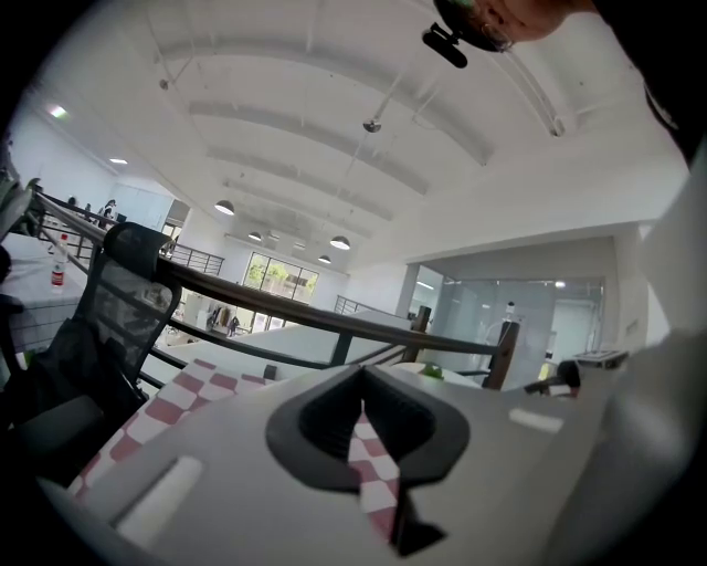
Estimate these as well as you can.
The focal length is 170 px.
Of the spot at (x=254, y=370) and the spot at (x=468, y=189), which sits deeper in the scene?
Answer:
spot at (x=468, y=189)
what depth is the spot at (x=288, y=350) at
Give it in m.
Answer:
1.82
Of the spot at (x=403, y=291) and the spot at (x=230, y=257), which sits deeper in the scene?
Answer:
spot at (x=230, y=257)
Could you estimate how far the spot at (x=317, y=336) is from the camera, in m?
Answer:
2.00
Estimate the distance from the camera to the spot at (x=468, y=315). Give it in m.
Answer:
3.65
What's the spatial distance between the spot at (x=230, y=257) and the spot at (x=403, y=291), in m?
Answer:
5.37
Calculate the distance from the spot at (x=317, y=336) to the spot at (x=288, y=350). Give it in m.
Answer:
0.39
